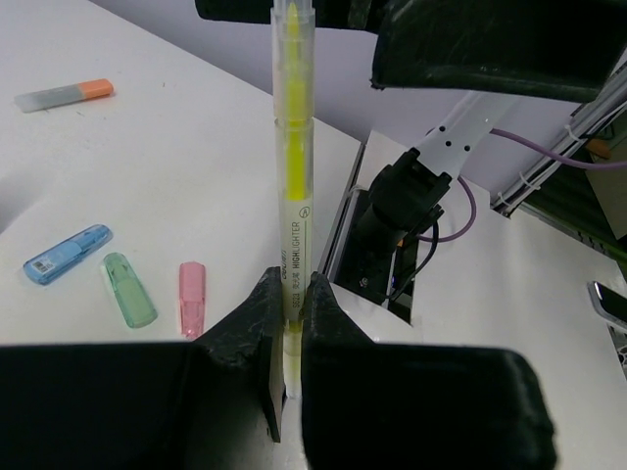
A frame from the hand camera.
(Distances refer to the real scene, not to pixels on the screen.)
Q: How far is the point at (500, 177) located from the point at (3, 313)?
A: roughly 0.78 meters
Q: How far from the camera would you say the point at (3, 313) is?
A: roughly 0.33 meters
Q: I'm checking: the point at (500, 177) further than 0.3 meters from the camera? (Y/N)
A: Y
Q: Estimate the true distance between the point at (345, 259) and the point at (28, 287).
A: roughly 0.34 meters
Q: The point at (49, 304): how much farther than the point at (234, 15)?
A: roughly 0.23 meters
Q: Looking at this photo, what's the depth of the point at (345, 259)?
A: roughly 0.51 meters
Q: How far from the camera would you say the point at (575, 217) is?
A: roughly 2.74 meters
